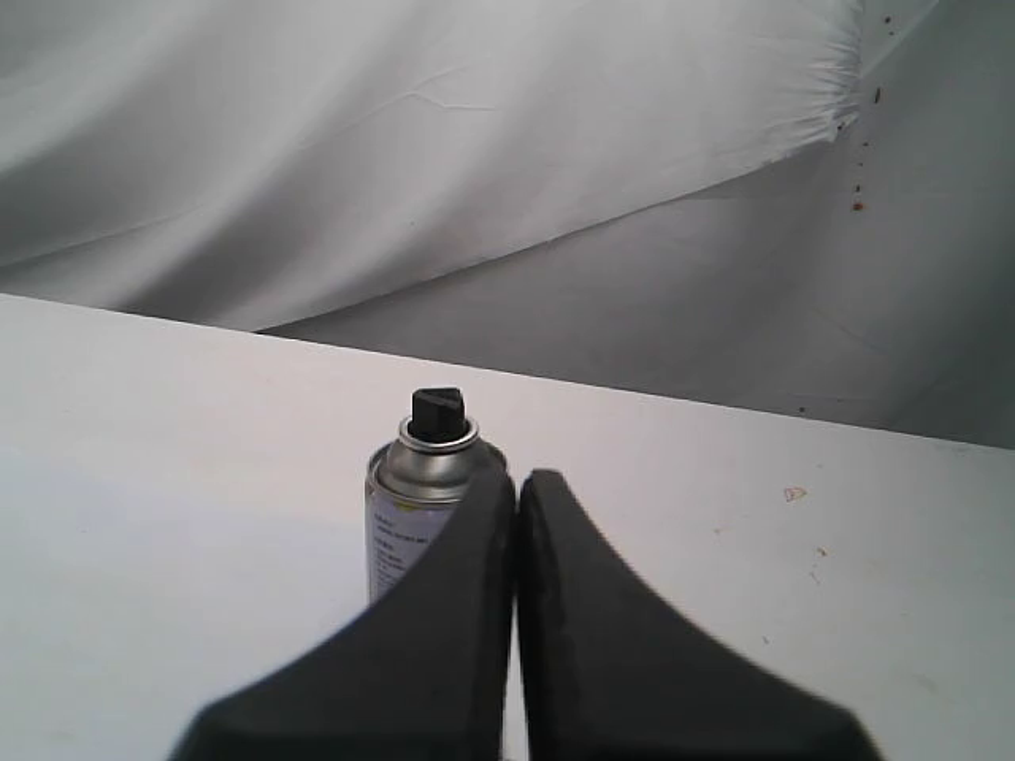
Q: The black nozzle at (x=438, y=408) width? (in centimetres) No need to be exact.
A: I'd estimate 2 cm.
